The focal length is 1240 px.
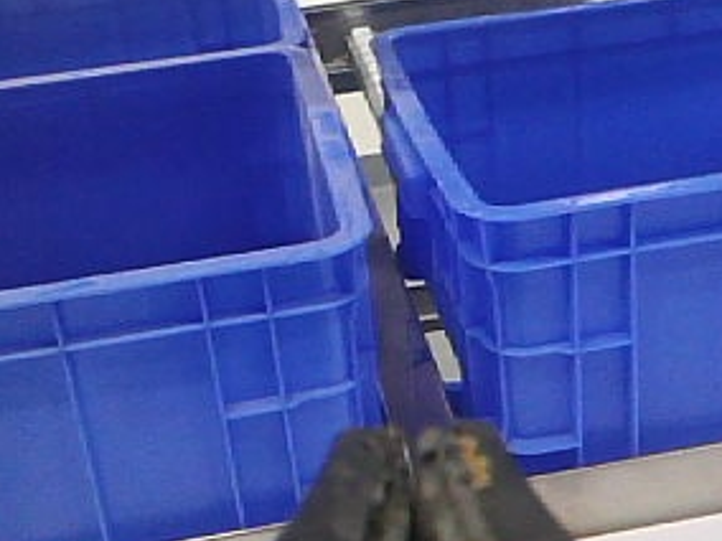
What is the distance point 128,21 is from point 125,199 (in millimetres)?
327

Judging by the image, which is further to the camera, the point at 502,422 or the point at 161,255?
the point at 161,255

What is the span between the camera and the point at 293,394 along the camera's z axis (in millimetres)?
599

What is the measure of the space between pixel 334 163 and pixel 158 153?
0.23m

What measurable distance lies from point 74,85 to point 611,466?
0.43 m

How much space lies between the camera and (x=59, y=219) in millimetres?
857

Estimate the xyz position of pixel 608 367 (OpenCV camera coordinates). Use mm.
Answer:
(123, 48, 617)

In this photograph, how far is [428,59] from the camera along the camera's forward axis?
84.9 cm

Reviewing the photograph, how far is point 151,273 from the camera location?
559 millimetres

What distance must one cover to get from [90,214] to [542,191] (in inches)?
12.56

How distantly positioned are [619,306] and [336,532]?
0.52 m

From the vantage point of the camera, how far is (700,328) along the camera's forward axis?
615 mm

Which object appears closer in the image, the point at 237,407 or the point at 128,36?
the point at 237,407

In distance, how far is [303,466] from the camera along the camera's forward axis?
24.38 inches

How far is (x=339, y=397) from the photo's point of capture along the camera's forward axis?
604 millimetres

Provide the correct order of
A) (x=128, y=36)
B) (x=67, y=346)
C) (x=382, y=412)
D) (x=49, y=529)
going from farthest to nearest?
(x=128, y=36)
(x=382, y=412)
(x=49, y=529)
(x=67, y=346)

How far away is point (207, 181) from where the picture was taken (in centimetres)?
85.8

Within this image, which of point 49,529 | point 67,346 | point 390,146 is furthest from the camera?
point 390,146

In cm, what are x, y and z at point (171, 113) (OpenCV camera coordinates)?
(-12.6, -10.5, 83.3)

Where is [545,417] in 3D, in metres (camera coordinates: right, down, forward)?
(0.093, 0.074, 0.627)

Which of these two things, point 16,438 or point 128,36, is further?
point 128,36

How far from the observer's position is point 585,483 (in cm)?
63.2

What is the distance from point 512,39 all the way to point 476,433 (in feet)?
2.49
